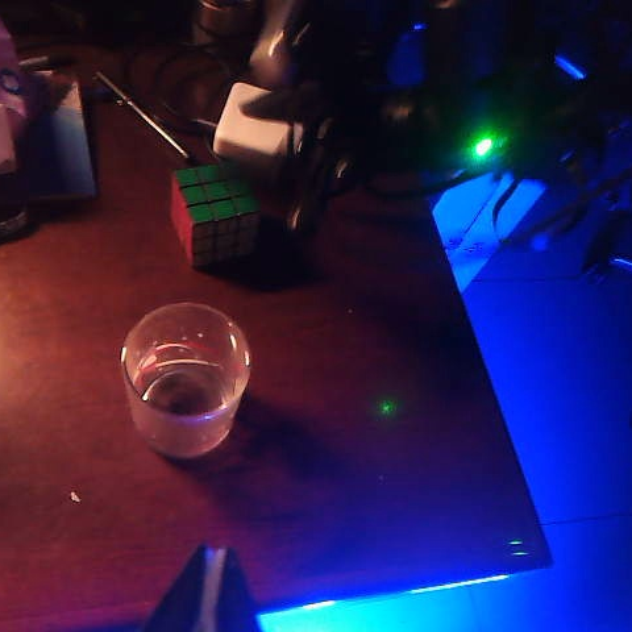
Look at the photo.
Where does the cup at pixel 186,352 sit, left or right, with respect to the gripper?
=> left
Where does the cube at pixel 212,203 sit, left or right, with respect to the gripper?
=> left
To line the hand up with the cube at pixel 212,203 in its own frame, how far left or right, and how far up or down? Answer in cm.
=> left: 4.2 cm, down: 7.1 cm
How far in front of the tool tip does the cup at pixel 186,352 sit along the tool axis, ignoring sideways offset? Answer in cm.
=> 30.6 cm
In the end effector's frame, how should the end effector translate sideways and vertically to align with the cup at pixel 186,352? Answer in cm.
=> left: 5.7 cm, down: 15.5 cm
